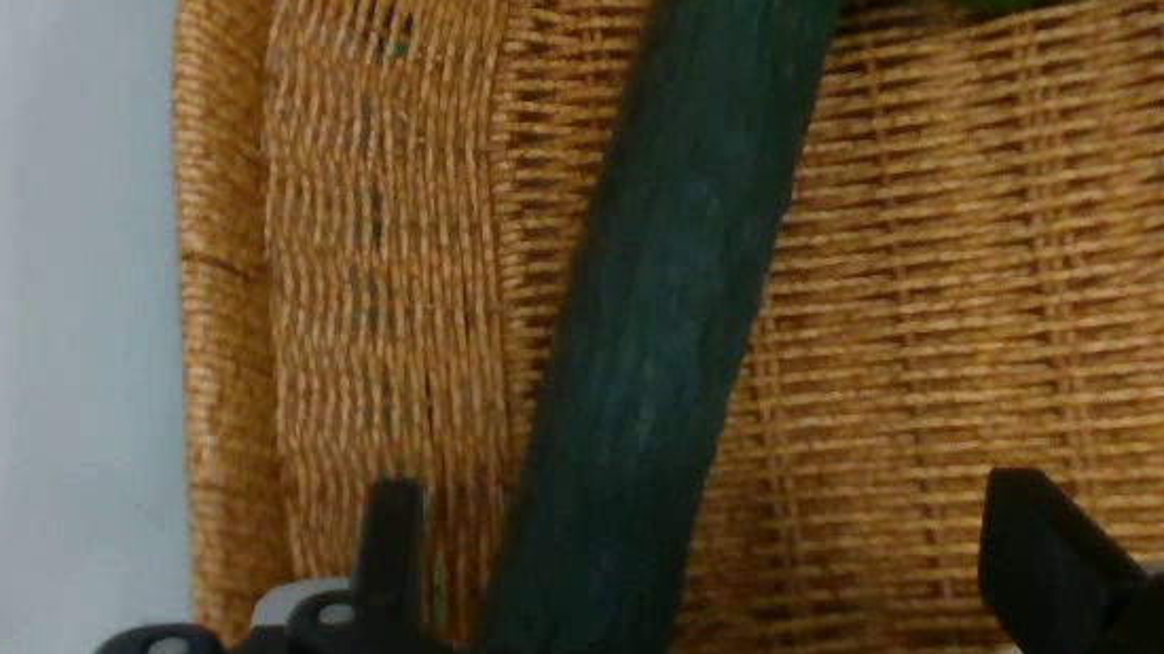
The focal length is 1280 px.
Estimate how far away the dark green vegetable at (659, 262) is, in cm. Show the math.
Physical size ≈ 3.7 cm
Endpoints: (582, 242), (760, 290)
Size in the image = √((760 − 582)² + (290 − 242)²) = 184 px
Distance = focal length × physical size ÷ size in the image = 1280 × 3.7 ÷ 184 = 25.7 cm
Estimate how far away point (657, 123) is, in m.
0.257
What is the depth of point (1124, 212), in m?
0.263
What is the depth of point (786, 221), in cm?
28.8
